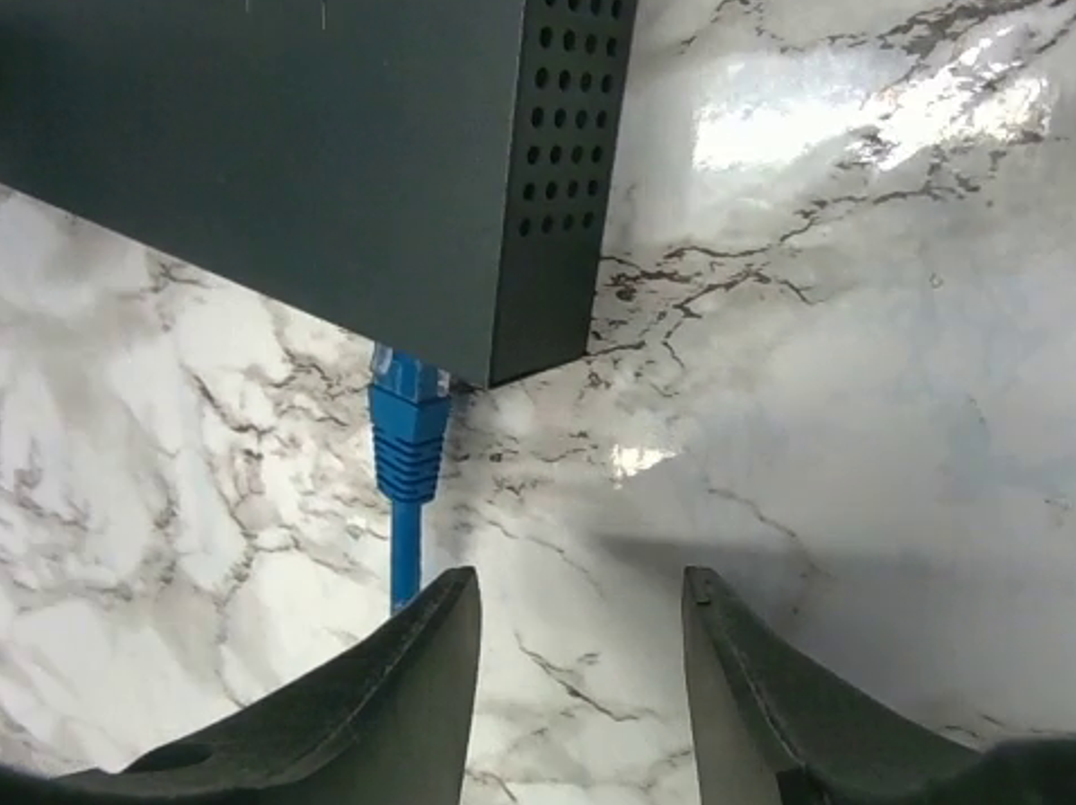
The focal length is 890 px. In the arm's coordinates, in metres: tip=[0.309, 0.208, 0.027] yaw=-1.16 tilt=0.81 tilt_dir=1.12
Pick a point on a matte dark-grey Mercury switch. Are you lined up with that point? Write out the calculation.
Matte dark-grey Mercury switch: at (362, 122)
Going straight down, the gripper lands at: (624, 566)
Error right in the picture ≈ -0.026 m
Error up in the picture ≈ 0.075 m
Picture right, in the arm's axes = (cos(yaw), sin(yaw)) = (cos(-1.16), sin(-1.16)) = (0.399, -0.917)
Picture up, in the arm's axes = (-sin(yaw), cos(yaw)) = (0.917, 0.399)
Move = error right · picture right + error up · picture up = -0.026 · (0.399, -0.917) + 0.075 · (0.917, 0.399) = (0.058, 0.054) m
Target = tip + move = (0.309, 0.208) + (0.058, 0.054) = (0.367, 0.262) m
Length of the move = √(0.058² + 0.054²) = 0.079 m
Lined up (within 0.02 m)? 0.079 ≥ 0.02, so no
